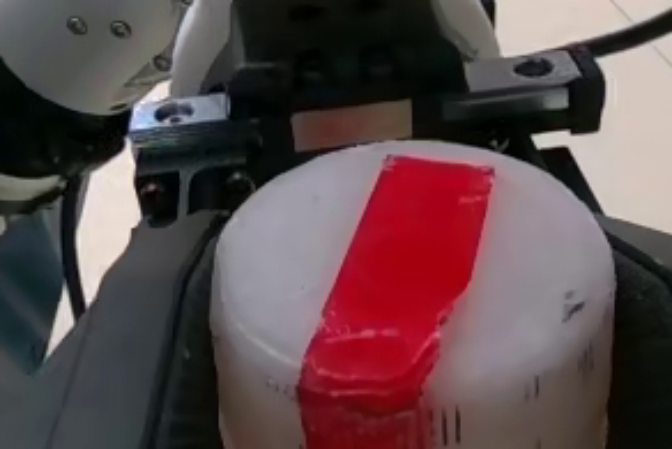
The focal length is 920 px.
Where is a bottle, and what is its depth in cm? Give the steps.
Position in the image: (415, 293)
Opposite edges: (223, 434), (603, 419)
Size in the image = √((603 − 223)² + (434 − 419)²) = 380 px
True size ≈ 3.3 cm
Distance = focal length × true size / size in the image = 920 × 3.3 / 380 = 8.0 cm
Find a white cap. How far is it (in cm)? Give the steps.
Position in the image: (512, 408)
Opposite edges: (217, 348), (608, 348)
Size in the image = 608 − 217 = 391 px
True size ≈ 3.3 cm
Distance = focal length × true size / size in the image = 920 × 3.3 / 391 = 7.8 cm
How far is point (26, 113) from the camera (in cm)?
25.8
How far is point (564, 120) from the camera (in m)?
0.139
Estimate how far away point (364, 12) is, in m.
0.145
